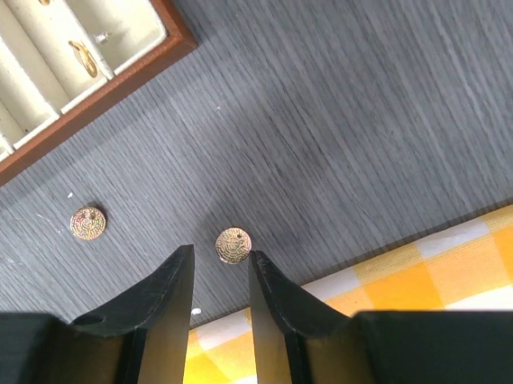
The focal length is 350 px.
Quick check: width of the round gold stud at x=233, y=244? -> 1.6 cm
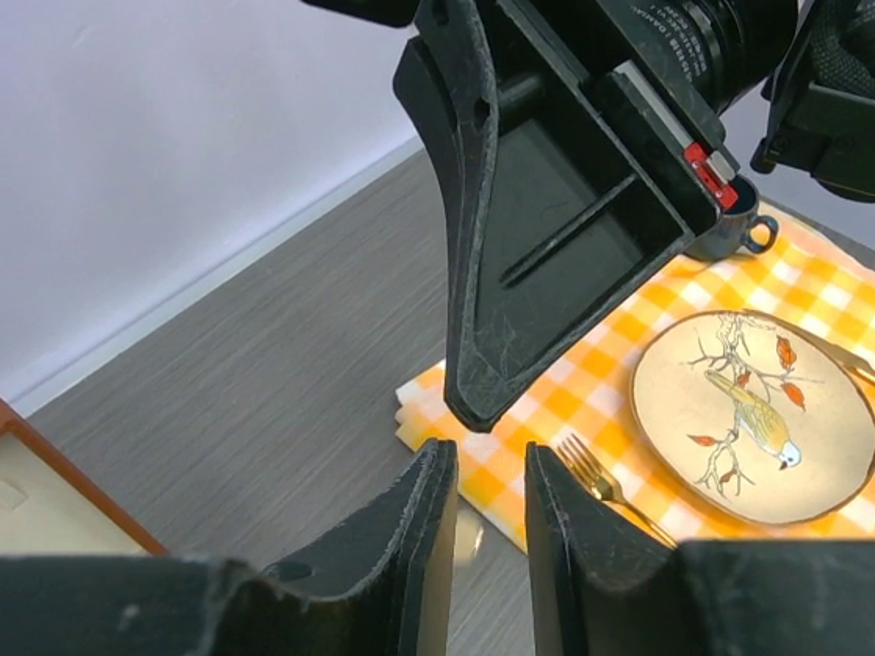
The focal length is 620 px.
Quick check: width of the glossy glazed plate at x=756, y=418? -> 19.4 cm
